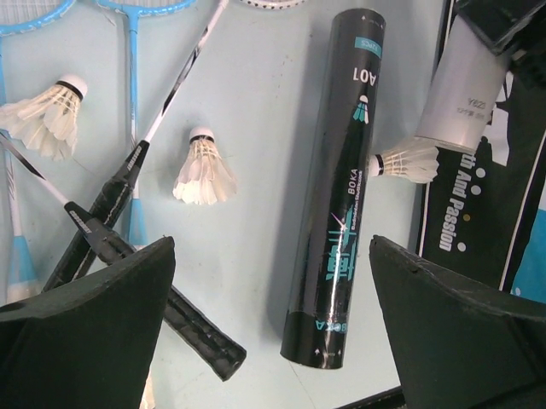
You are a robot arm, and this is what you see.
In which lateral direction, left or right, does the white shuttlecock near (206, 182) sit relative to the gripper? Left.
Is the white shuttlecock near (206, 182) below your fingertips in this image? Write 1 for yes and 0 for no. 0.
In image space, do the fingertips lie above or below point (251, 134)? Below.
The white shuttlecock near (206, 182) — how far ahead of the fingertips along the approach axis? 0.151 m.
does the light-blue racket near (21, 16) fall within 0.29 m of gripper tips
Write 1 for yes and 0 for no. 0
